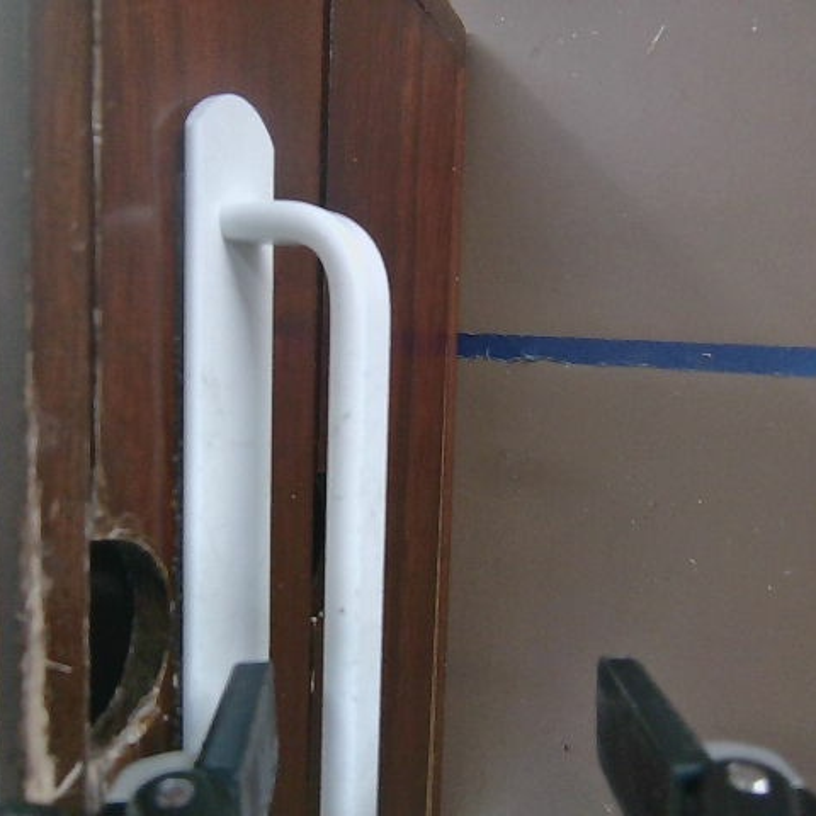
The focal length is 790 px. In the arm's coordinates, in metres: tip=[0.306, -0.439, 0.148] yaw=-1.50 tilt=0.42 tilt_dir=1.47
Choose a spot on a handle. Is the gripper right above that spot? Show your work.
Handle: pixel (237, 221)
Going straight down, the gripper lands at: (569, 550)
Gap right in the picture ≈ -0.032 m
Gap up in the picture ≈ 0.097 m
Picture right, in the arm's axes = (cos(yaw), sin(yaw)) = (cos(-1.50), sin(-1.50)) = (0.071, -0.997)
Picture up, in the arm's axes = (-sin(yaw), cos(yaw)) = (0.997, 0.071)
Move = gap right × picture right + gap up × picture up = -0.032 × (0.071, -0.997) + 0.097 × (0.997, 0.071) = (0.094, 0.039) m
Target = tip + move = (0.306, -0.439) + (0.094, 0.039) = (0.400, -0.400) m
Distance to move = √(0.094² + 0.039²) = 0.102 m
Lined up (within 0.02 m)? 0.102 ≥ 0.02, so no
